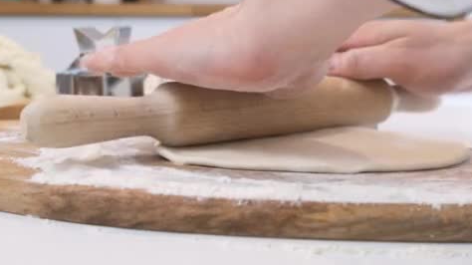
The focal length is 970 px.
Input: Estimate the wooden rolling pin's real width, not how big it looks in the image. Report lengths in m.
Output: It's about 0.044 meters across.
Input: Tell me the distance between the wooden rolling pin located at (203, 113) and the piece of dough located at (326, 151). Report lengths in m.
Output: ~0.105 meters
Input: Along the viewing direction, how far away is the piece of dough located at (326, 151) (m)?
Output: Estimated at 0.802 meters.
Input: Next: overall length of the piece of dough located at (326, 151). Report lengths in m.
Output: I'd put the piece of dough located at (326, 151) at 0.252 meters.
